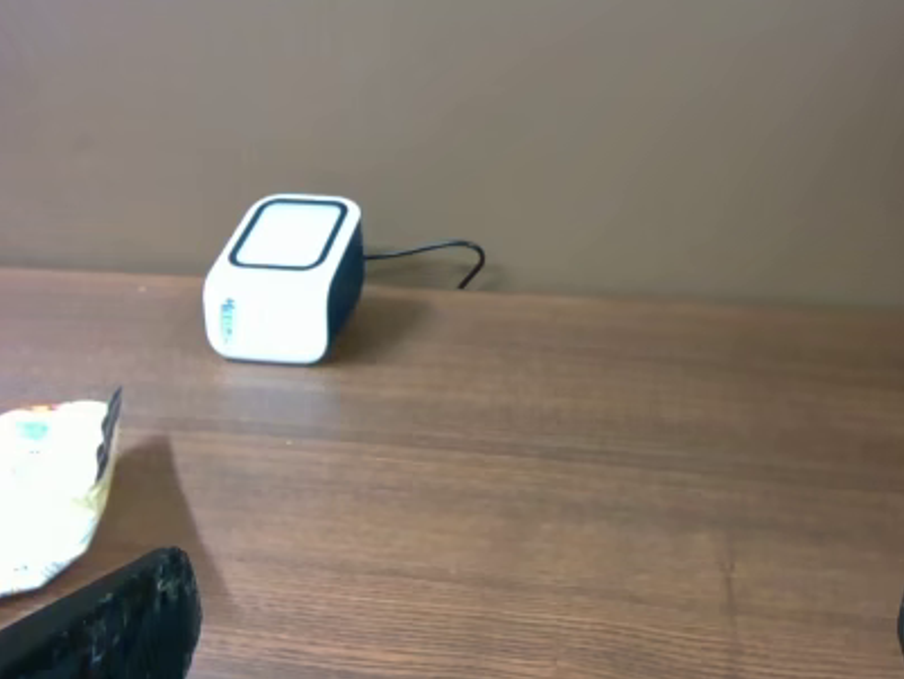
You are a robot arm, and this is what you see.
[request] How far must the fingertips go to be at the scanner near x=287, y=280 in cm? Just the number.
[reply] 45
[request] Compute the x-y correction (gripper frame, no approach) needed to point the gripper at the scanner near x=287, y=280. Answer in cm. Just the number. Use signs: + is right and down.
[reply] (-18, 11)
